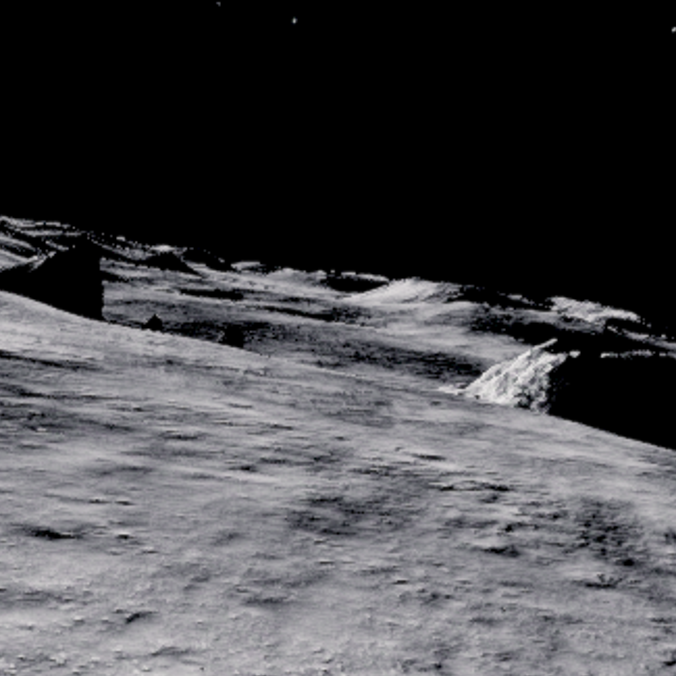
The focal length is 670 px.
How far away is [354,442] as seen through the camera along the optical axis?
24259 mm

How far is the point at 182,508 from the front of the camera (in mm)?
13929

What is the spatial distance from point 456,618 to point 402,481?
884cm

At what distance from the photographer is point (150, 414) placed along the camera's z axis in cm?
2202

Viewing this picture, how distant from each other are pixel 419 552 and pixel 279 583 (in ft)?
14.0

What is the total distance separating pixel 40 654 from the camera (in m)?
7.52

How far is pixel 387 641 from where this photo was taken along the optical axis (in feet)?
32.5

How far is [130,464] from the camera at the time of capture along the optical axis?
16.2 meters

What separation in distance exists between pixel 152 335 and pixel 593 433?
2714cm

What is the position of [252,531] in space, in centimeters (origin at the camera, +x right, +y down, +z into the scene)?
(-181, 413, 1347)

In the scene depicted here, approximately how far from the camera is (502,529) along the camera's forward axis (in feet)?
57.0

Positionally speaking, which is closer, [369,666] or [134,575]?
[369,666]

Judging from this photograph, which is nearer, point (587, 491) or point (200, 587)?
point (200, 587)

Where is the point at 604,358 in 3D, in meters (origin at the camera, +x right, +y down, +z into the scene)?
(17.98, 1.92, 48.36)

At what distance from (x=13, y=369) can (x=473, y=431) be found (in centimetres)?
1989

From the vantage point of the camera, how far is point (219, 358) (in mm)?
38550

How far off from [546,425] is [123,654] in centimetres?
3246

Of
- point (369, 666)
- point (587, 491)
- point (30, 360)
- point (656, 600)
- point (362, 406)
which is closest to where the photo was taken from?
point (369, 666)

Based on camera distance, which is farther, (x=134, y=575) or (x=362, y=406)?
(x=362, y=406)

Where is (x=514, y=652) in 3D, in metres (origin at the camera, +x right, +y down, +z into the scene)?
(2.86, 5.14, 10.51)

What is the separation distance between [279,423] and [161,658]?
16865 millimetres

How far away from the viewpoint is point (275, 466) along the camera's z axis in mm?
18857

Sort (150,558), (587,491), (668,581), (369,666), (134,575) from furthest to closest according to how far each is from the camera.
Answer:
(587,491) > (668,581) > (150,558) > (134,575) > (369,666)
